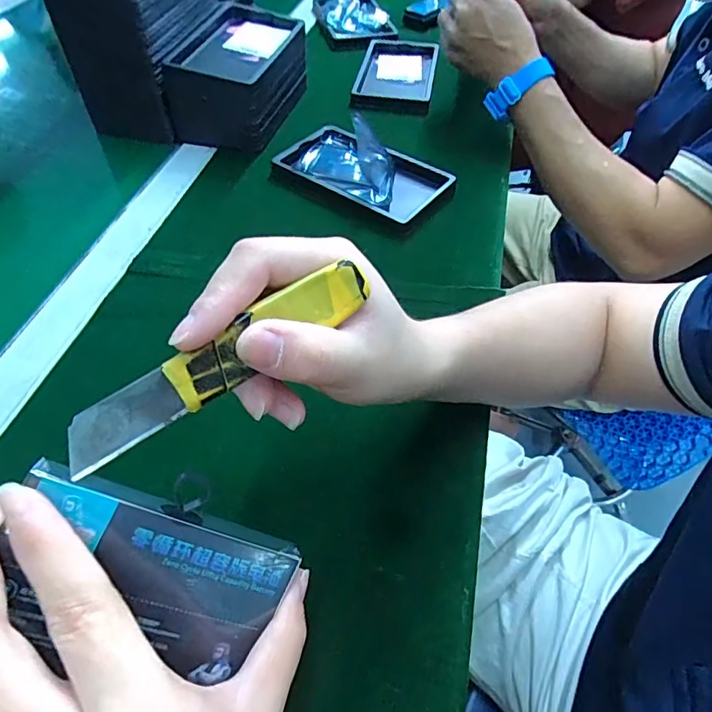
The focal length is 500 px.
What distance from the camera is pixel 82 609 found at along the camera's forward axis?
0.140 m

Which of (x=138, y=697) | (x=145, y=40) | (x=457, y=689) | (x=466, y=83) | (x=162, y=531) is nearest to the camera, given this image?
(x=138, y=697)

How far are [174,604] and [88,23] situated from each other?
1.637ft

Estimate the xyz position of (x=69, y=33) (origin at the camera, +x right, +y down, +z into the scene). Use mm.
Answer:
(-258, -291, 460)

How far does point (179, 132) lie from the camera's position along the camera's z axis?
516mm

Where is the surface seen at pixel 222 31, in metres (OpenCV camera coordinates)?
(-0.139, -0.340, 0.531)

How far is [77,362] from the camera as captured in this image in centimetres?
35.8

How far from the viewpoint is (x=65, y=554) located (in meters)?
0.146

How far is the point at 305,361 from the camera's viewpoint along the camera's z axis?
168 millimetres

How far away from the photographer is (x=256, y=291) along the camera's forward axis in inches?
6.85

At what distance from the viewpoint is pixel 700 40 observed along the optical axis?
53.2 centimetres

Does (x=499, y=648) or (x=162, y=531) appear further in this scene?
(x=499, y=648)

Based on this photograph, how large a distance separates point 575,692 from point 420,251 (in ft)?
1.247

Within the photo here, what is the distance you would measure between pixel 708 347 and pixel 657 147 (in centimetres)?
37.4

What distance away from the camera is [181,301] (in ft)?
1.274

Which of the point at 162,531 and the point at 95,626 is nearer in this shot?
the point at 95,626

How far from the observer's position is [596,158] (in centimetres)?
47.2

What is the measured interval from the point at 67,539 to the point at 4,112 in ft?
2.191

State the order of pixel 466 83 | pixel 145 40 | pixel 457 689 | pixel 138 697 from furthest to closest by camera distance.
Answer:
pixel 466 83 → pixel 145 40 → pixel 457 689 → pixel 138 697

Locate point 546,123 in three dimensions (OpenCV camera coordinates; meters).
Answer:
(0.188, -0.230, 0.494)

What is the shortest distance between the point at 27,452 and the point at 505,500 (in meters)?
0.404

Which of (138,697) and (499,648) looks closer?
(138,697)

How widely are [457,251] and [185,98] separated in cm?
30.0
